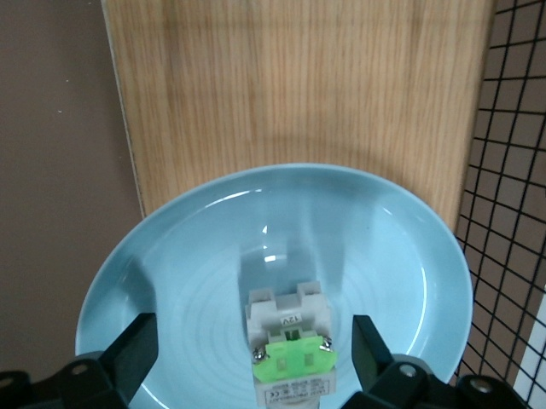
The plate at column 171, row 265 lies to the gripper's left.
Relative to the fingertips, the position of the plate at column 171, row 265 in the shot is higher.
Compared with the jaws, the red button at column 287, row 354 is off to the right.
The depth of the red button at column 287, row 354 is 139 mm.
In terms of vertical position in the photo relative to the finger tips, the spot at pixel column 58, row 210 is further up.
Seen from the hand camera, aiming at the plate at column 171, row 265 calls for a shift up.
